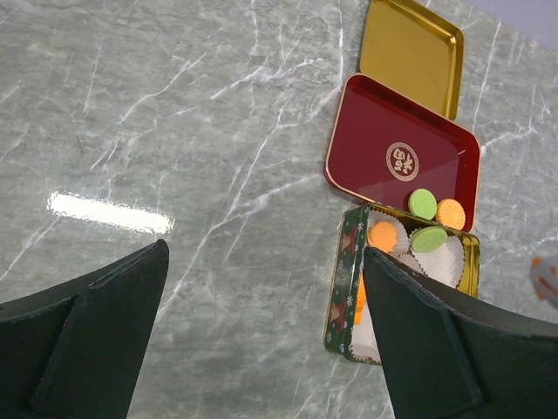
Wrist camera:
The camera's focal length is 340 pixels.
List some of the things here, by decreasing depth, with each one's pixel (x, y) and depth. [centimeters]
1. gold tray: [407, 47], 51.7 cm
2. orange round cookie: [450, 213], 46.8 cm
3. red tray: [384, 146], 46.4 cm
4. green round cookie: [422, 202], 45.7 cm
5. white paper cup liner: [445, 264], 45.2 cm
6. green round cookie: [430, 238], 42.5 cm
7. orange round cookie: [383, 236], 41.4 cm
8. white paper cup liner: [374, 216], 41.2 cm
9. gold tray: [337, 333], 36.3 cm

